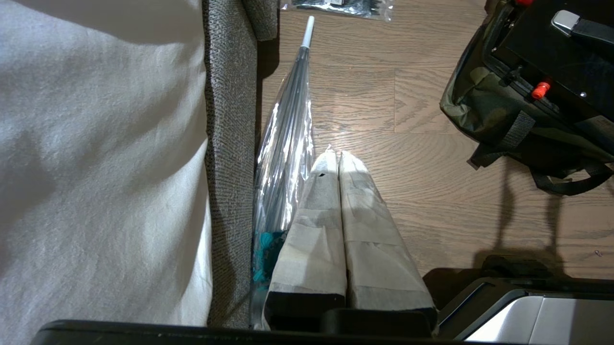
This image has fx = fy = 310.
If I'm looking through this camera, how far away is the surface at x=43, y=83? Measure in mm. 119 mm
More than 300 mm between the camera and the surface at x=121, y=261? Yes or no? no
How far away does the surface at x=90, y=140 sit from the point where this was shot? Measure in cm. 14.3 cm
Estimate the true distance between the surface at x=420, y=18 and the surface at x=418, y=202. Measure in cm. 37.6 cm
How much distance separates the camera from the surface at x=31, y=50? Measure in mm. 114 mm
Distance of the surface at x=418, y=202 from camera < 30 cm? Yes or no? no
